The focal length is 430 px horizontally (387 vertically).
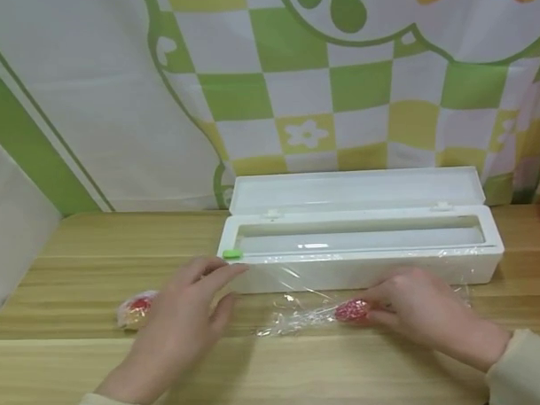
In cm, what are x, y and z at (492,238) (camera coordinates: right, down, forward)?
(26.5, 4.6, 48.2)

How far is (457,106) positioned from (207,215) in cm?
41.8

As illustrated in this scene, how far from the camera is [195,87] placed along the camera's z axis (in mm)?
537

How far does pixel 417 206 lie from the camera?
0.541 m

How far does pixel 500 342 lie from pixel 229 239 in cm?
33.7

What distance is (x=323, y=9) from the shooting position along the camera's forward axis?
44.5 cm

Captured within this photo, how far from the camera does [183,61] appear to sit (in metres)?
0.512

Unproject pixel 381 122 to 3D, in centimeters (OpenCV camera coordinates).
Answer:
(14.9, -12.0, 58.0)

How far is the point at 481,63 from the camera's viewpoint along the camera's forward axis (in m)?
0.470

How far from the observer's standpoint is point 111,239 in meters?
0.710

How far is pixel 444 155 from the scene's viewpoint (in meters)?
0.564

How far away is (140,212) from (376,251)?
0.409m

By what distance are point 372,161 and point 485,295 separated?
265mm

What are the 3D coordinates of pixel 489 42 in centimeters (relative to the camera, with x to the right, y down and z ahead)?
(23.3, -19.2, 44.9)

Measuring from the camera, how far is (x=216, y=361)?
19.74 inches

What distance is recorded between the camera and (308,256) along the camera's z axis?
1.676 feet
